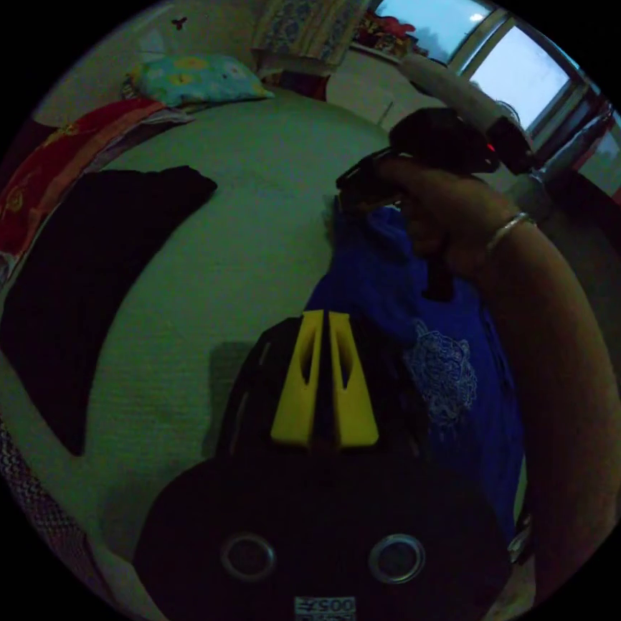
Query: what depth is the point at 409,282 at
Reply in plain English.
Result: I'd say 38 centimeters.
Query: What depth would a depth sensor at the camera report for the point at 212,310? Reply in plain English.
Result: Around 25 centimeters.
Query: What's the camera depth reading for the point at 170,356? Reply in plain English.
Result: It's roughly 21 centimeters from the lens.
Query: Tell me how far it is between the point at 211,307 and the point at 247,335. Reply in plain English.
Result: Best guess: 6 centimeters.
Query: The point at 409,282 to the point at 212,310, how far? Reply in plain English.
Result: Roughly 36 centimeters.
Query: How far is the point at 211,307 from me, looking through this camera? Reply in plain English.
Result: Looks like 25 centimeters.
